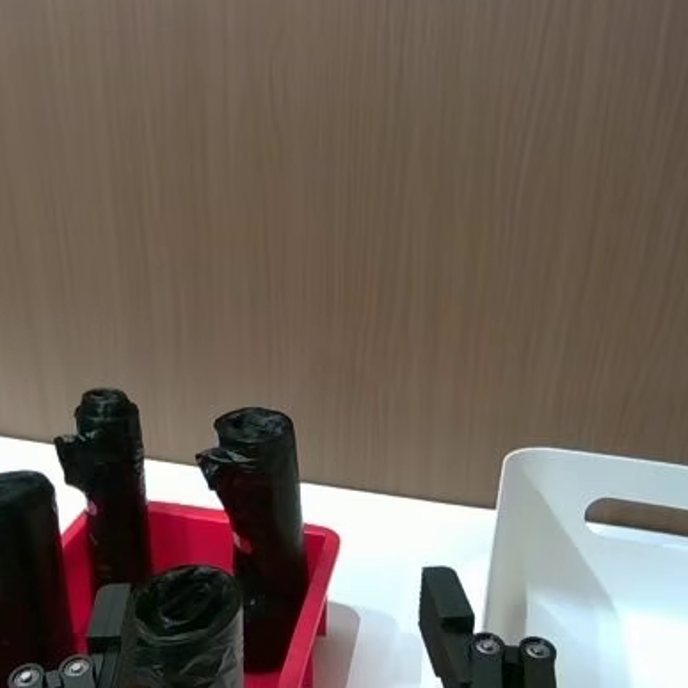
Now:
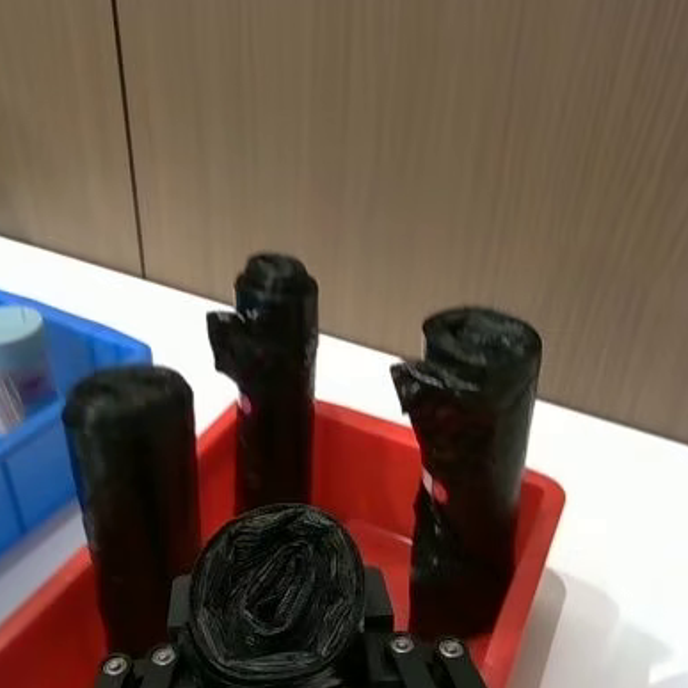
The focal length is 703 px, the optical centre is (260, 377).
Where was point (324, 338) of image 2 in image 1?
[153, 463]
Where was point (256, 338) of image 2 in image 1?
[96, 452]
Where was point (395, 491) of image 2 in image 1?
[220, 564]
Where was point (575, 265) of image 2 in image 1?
[334, 378]
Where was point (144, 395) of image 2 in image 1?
[19, 489]
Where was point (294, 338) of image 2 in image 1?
[124, 449]
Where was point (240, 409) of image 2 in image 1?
[89, 513]
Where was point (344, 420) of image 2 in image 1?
[172, 512]
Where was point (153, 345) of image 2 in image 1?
hidden
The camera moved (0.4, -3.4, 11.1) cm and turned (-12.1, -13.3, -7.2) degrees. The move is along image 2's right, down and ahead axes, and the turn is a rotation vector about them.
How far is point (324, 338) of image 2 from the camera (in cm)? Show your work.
In image 1: (153, 463)
Lens distortion: small
Without the rotation = (153, 463) rotated by (12.1, 13.3, 7.2) degrees = (317, 310)
Disparity in y = 310 - 338 = -28 px
Pixels from centre = 310 - 377 = -67 px
Depth = (focal length * move down - pixels from centre * move ahead) / disparity = (703 * (-3.4) - (-67) * 11.1) / (-28) = (-2390.2 - (-743.7)) / (-28) = -1646.5 / (-28) = 58.8 cm
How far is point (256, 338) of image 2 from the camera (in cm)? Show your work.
In image 1: (96, 452)
Lens distortion: small
Without the rotation = (96, 452) rotated by (12.1, 13.3, 7.2) degrees = (263, 292)
Disparity in y = 292 - 338 = -46 px
Pixels from centre = 292 - 377 = -85 px
Depth = (focal length * move down - pixels from centre * move ahead) / disparity = (703 * (-3.4) - (-85) * 11.1) / (-46) = (-2390.2 - (-943.5)) / (-46) = -1446.7 / (-46) = 31.4 cm
